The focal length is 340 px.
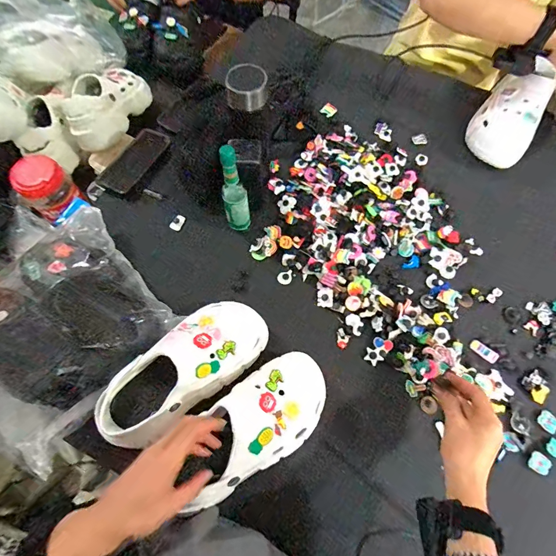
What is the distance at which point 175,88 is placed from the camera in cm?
83.4

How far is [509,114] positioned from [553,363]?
43.8 centimetres

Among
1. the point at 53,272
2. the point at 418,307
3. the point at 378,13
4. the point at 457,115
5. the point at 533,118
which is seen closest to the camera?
the point at 53,272

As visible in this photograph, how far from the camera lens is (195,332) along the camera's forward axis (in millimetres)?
458

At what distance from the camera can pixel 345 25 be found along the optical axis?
6.827ft

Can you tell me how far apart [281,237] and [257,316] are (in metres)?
0.159

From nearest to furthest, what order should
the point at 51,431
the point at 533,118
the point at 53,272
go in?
the point at 51,431, the point at 53,272, the point at 533,118

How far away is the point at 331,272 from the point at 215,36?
0.763 metres

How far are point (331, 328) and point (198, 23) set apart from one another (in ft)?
2.854

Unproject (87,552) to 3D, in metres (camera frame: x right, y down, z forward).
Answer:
(-0.168, 0.242, 0.303)

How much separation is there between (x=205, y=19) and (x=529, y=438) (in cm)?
113.5

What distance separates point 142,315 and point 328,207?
358mm

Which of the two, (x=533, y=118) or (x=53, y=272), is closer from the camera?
(x=53, y=272)

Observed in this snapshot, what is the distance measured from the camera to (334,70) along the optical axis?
0.757 m

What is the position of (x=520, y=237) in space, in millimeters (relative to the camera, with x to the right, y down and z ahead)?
(443, -75, 628)

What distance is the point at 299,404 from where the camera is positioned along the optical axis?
44.4 cm

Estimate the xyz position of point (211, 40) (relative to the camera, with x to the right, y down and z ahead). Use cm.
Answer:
(-17.7, -63.1, 91.2)

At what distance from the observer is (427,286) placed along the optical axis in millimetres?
579

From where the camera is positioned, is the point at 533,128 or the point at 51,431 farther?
the point at 533,128

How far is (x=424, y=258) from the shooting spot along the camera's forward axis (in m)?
0.593

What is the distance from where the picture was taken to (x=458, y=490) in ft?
1.195

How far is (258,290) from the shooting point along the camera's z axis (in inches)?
23.08

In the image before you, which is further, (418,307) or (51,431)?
(418,307)
